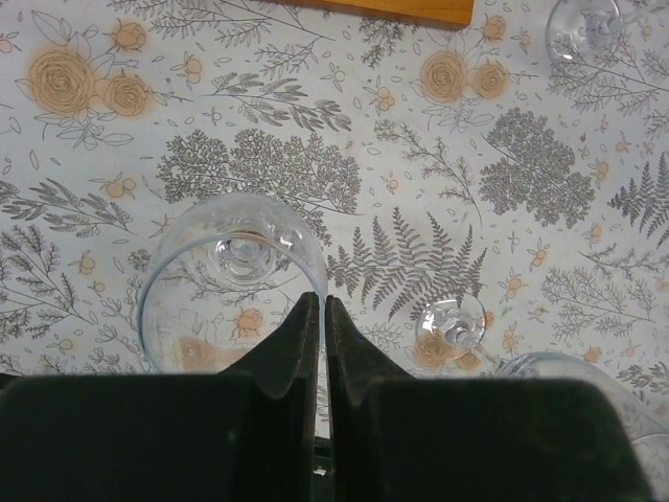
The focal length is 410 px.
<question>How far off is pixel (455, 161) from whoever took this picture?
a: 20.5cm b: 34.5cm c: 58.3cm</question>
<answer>b</answer>
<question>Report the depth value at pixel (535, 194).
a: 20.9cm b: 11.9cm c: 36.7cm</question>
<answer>c</answer>
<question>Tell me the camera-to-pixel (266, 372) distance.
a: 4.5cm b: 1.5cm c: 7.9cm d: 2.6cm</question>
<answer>c</answer>
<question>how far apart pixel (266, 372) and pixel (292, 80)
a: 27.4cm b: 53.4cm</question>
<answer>a</answer>
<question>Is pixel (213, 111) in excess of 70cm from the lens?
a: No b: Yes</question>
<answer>a</answer>
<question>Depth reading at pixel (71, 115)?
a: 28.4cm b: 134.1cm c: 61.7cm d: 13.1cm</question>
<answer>a</answer>
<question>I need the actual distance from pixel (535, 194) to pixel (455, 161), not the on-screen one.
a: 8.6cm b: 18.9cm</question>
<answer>a</answer>
